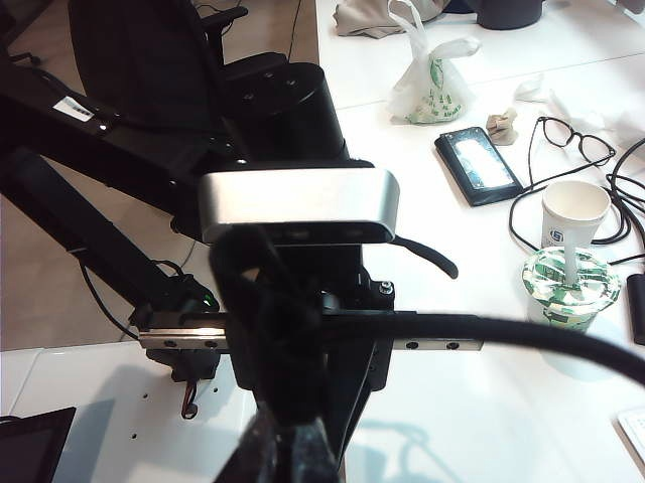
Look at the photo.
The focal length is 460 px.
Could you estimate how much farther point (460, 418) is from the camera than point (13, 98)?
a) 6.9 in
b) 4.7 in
a

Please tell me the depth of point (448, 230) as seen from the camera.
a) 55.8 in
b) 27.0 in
b

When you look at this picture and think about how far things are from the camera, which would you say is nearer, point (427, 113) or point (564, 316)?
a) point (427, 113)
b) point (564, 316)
b

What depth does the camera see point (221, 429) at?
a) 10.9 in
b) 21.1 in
b

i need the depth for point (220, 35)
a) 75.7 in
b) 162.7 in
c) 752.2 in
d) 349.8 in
a

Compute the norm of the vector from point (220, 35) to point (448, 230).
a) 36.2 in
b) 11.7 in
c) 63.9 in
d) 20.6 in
c

